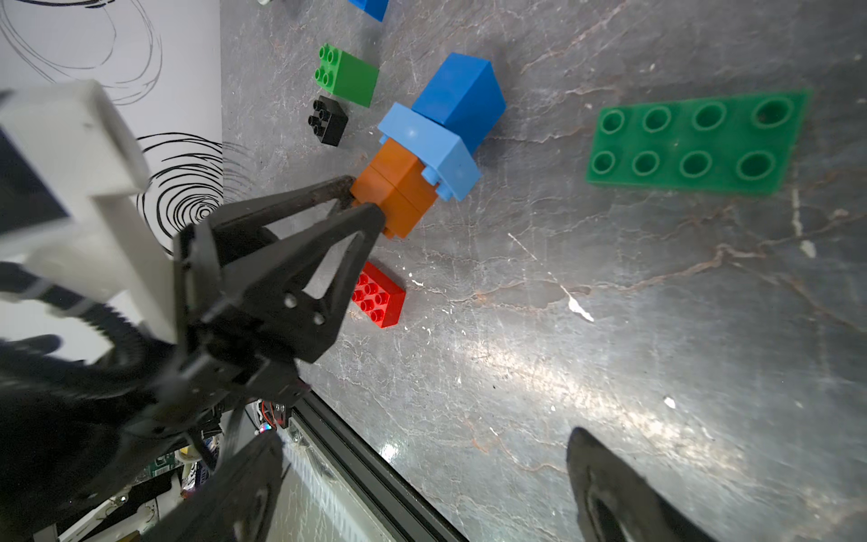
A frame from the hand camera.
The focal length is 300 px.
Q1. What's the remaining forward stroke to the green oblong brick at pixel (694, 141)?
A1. 0.066 m

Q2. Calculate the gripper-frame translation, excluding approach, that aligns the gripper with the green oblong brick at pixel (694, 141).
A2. 0.105 m to the right, 0.077 m up

